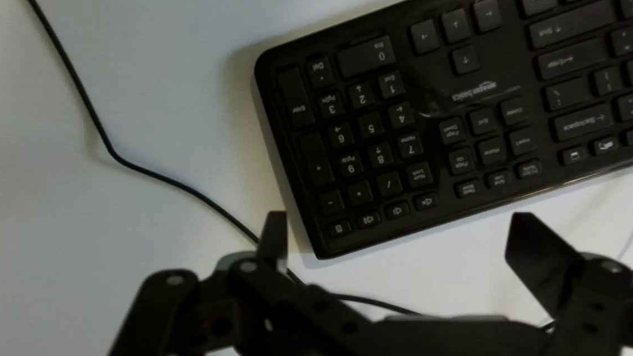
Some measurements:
3D dist the point at column 341, row 224 to the keyboard seen at column 476, row 71: 0.123 m
3D dist the point at column 380, row 316 to the point at column 33, row 208: 0.254 m
3D dist the point at column 119, row 230 to the point at column 473, row 192: 0.238 m
